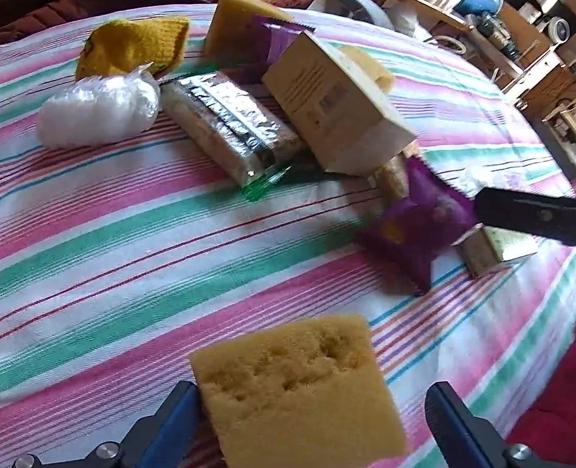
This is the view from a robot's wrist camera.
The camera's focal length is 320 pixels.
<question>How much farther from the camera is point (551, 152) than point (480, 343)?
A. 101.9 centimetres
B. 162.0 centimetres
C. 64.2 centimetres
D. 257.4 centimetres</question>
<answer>B.</answer>
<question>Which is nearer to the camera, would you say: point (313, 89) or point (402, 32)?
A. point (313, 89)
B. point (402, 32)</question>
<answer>A.</answer>
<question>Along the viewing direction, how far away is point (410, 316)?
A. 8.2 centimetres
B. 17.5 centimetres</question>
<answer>B.</answer>
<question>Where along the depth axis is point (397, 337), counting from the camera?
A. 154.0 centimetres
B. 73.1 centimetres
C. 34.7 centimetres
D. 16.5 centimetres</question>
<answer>D.</answer>
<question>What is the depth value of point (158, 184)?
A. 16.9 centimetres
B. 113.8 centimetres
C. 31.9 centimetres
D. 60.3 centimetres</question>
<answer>A.</answer>
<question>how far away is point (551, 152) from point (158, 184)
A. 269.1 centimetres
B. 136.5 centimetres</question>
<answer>A.</answer>
